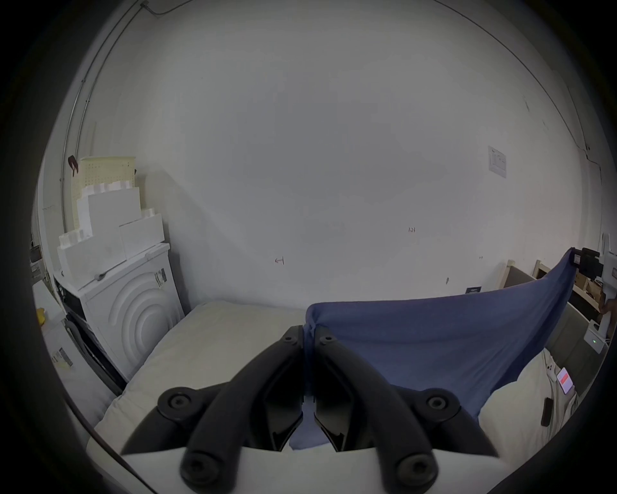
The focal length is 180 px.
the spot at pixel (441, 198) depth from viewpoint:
0.753 meters
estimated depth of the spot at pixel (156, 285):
0.672 meters
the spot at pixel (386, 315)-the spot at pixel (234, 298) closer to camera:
The spot at pixel (386, 315)
